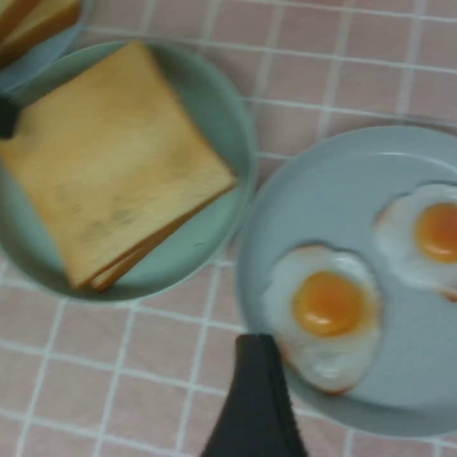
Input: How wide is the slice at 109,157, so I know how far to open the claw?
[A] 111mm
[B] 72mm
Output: A
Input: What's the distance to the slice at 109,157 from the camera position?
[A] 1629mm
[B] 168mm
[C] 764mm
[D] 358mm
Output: D
